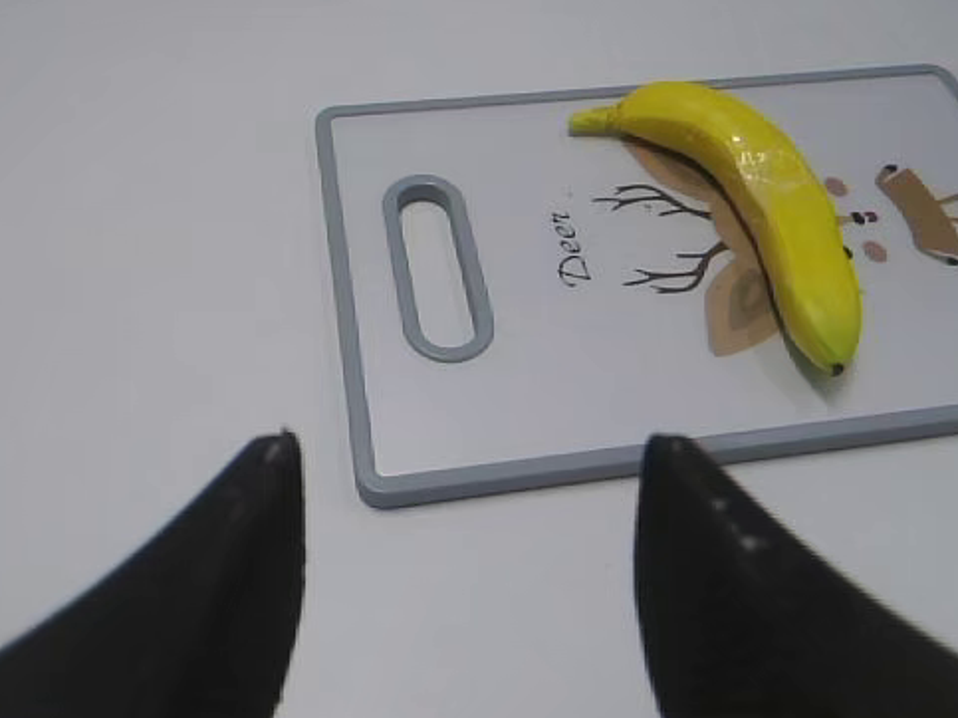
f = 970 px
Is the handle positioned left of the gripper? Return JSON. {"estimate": true}
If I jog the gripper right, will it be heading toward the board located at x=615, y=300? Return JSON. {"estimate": true}
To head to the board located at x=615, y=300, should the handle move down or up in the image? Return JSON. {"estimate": "down"}
